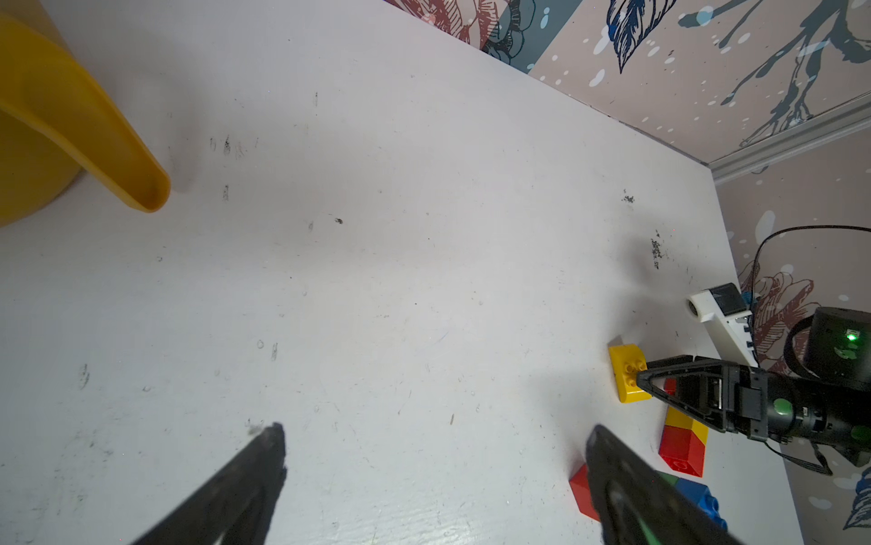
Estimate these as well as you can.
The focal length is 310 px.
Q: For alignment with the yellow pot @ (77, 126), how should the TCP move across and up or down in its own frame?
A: It needs 14.9cm left and 7.9cm up.
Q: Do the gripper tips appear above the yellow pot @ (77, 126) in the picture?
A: No.
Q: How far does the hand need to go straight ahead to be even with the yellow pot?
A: Around 7.6cm to go.
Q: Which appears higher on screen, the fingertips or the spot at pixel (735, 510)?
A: The fingertips are higher in the photo.
